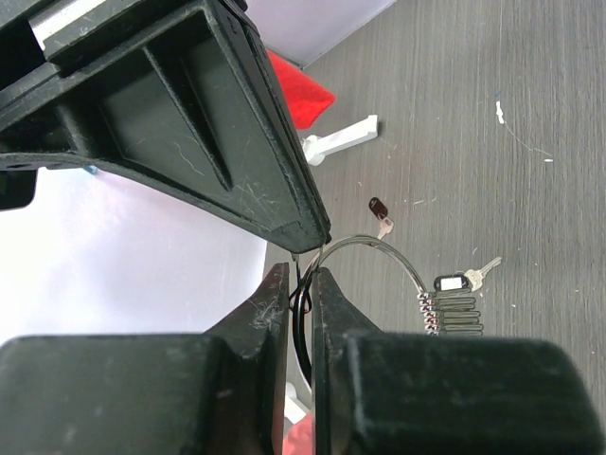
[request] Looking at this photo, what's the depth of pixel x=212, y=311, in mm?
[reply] 821 mm
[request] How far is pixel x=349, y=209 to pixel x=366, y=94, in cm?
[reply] 21.1 cm
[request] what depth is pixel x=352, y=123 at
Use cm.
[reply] 68.4 cm
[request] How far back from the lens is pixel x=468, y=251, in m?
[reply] 0.448 m
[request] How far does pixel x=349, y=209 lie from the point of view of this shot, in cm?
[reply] 64.6 cm
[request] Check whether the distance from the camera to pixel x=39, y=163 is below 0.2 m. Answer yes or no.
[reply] yes
